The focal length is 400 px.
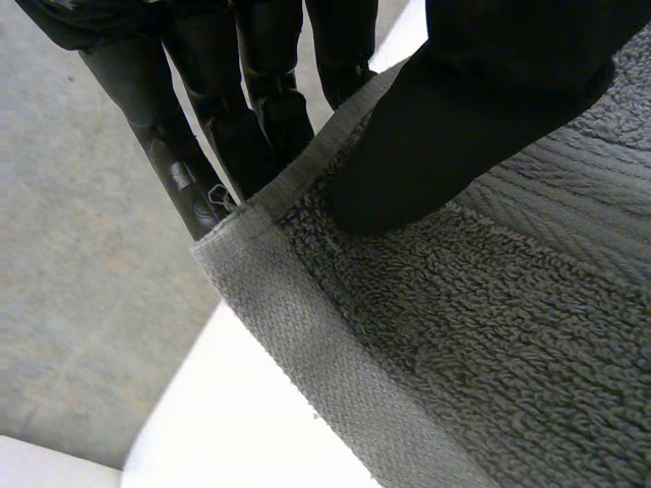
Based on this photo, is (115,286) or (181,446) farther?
(115,286)

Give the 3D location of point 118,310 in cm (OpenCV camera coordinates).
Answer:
(-28.7, 8.7, 54.9)

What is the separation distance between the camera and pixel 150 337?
56.8 centimetres

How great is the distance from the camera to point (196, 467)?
0.375m

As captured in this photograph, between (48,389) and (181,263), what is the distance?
23.6cm

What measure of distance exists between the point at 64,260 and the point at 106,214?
0.261ft

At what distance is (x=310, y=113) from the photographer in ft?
2.062

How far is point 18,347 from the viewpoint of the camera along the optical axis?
50.7cm

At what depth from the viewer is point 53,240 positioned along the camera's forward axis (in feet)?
1.671

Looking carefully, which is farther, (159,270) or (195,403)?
(159,270)

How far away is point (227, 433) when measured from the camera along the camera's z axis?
14.19 inches

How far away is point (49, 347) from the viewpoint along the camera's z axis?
520mm

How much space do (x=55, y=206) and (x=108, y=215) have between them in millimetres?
61

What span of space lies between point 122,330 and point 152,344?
44mm

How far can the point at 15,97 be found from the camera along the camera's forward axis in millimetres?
479

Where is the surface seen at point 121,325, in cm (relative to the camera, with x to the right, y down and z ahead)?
(-28.5, 10.9, 55.2)

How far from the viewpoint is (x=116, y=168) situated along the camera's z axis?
0.529 m

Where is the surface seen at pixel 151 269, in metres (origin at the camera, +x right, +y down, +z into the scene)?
(-0.247, 0.032, 0.560)

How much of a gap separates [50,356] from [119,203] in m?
0.220

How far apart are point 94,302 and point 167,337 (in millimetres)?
108

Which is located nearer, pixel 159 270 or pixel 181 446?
pixel 181 446
